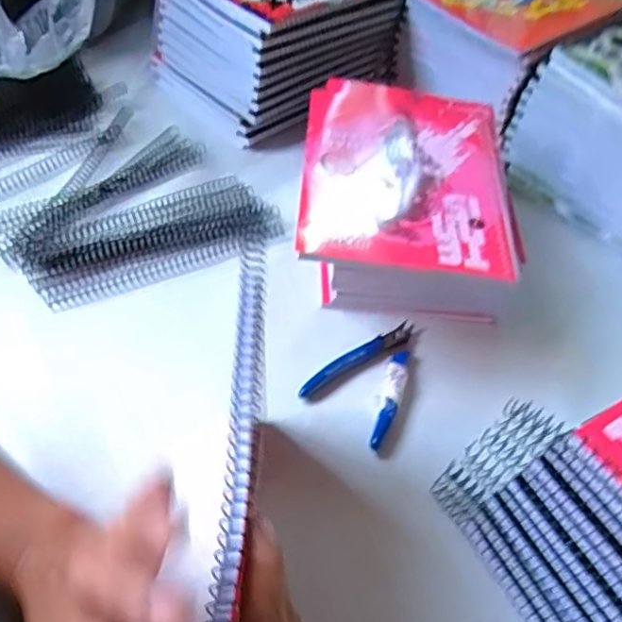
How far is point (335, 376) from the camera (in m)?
0.434
